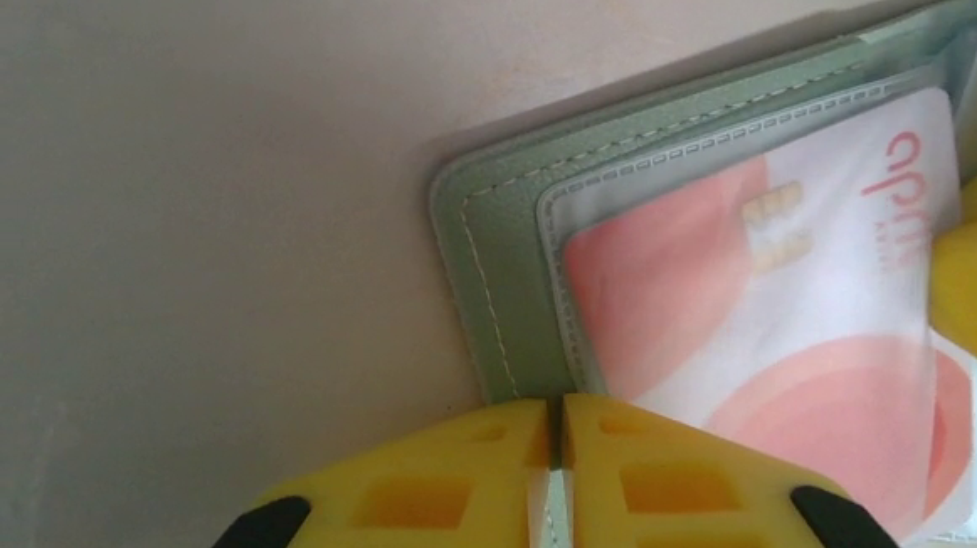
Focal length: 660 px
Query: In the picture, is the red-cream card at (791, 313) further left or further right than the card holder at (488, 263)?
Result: right
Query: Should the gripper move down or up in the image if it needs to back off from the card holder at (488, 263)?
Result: down
